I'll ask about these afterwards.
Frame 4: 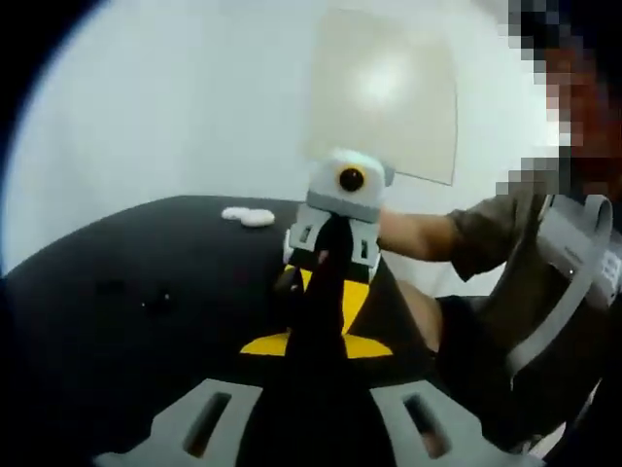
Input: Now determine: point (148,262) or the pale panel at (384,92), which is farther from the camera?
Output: pale panel at (384,92)
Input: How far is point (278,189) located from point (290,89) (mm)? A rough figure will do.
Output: 367
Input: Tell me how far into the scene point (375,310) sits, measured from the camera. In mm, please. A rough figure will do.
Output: 163
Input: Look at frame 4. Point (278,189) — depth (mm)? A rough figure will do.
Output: 694
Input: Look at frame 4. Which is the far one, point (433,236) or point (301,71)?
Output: point (301,71)
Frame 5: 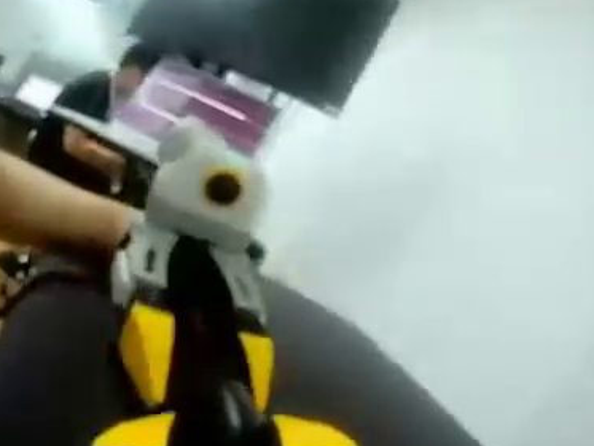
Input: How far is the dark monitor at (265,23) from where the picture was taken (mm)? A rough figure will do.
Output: 687
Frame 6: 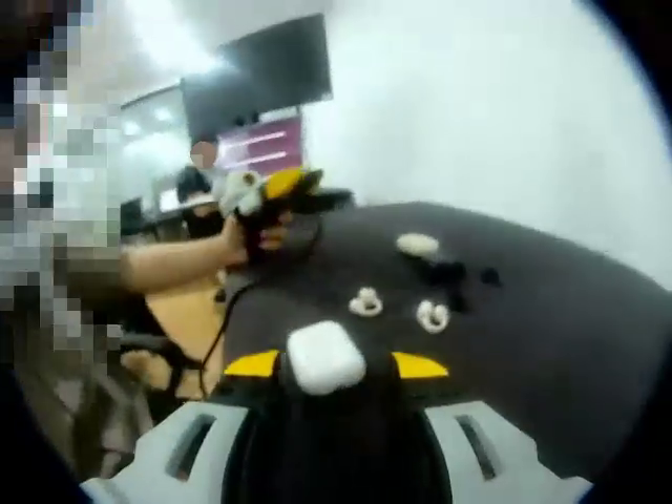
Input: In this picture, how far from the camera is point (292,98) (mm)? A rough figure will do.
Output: 566
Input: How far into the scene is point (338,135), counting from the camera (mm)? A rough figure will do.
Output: 1344
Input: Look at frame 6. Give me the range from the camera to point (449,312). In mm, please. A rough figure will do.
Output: 179
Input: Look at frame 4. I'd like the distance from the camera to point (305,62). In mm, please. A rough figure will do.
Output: 524
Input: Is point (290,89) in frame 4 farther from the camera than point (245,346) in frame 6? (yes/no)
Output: Yes.
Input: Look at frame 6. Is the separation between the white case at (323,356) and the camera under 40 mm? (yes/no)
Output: No.
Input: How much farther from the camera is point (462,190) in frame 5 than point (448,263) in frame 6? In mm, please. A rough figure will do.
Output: 570
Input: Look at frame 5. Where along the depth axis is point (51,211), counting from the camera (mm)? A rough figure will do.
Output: 235
